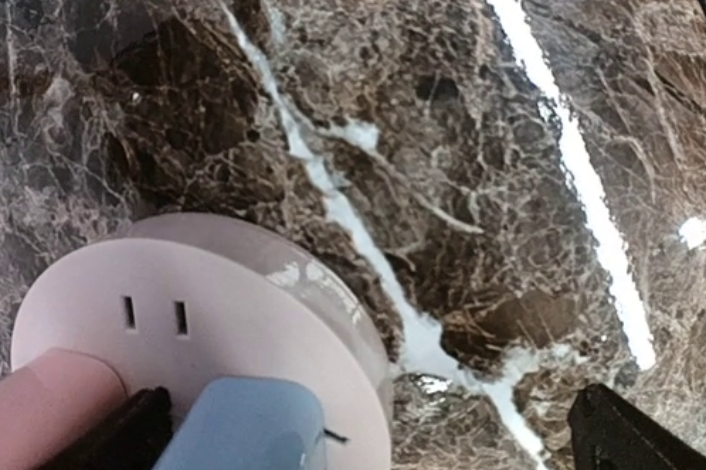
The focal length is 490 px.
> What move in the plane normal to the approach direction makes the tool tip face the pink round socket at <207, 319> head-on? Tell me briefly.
About 3.5 cm to the left and 2.1 cm up.
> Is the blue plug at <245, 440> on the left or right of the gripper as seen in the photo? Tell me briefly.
The answer is left.
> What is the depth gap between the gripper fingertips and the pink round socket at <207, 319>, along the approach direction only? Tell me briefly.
Looks like 0.9 cm.
